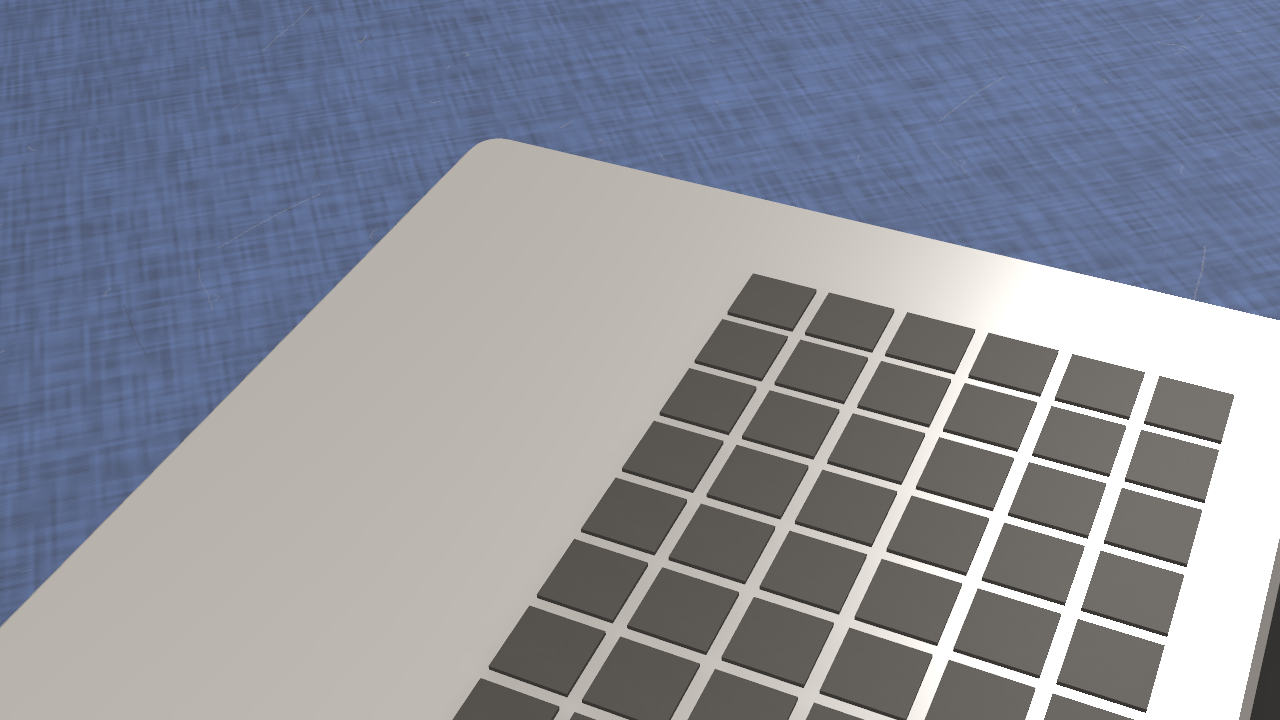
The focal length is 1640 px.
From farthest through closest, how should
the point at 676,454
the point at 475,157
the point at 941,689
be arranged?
the point at 475,157 → the point at 676,454 → the point at 941,689

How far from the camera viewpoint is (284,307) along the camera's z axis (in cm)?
40.5

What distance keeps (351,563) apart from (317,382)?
5.7cm

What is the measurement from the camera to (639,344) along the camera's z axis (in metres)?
0.371

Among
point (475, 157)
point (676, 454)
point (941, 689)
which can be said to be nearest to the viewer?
point (941, 689)

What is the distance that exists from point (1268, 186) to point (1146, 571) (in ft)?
0.542

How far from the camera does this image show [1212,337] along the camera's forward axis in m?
0.369

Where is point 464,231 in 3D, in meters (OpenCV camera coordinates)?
(-0.043, -0.032, 0.407)

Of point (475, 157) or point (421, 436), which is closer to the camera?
point (421, 436)

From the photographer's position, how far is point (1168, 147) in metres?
0.451

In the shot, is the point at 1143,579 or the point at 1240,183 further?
the point at 1240,183

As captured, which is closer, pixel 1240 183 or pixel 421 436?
pixel 421 436

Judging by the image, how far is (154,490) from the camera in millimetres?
338

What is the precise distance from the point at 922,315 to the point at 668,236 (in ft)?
0.219

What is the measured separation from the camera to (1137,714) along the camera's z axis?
0.948 feet

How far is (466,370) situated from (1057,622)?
0.456 ft

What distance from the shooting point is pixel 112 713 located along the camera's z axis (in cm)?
29.4

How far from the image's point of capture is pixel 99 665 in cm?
30.3

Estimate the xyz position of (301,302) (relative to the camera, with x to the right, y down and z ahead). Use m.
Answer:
(-0.084, -0.014, 0.406)

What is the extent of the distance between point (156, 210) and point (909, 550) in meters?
0.230

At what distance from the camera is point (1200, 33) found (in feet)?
1.640

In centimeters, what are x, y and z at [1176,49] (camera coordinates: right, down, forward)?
(16.1, -9.3, 49.3)

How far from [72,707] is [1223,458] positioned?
0.230m
